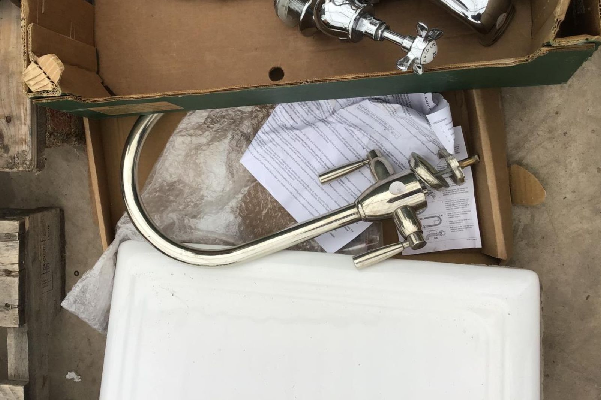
From this vantage point, how far off is the instruction leaflet near (351, 141)?
Answer:
73.1 centimetres
Report the depth value at the plastic wrapping.
Answer:
77.4 centimetres
is the camera less than 60 centimetres away from point (131, 7)
Reply YES or NO.
Answer:
NO
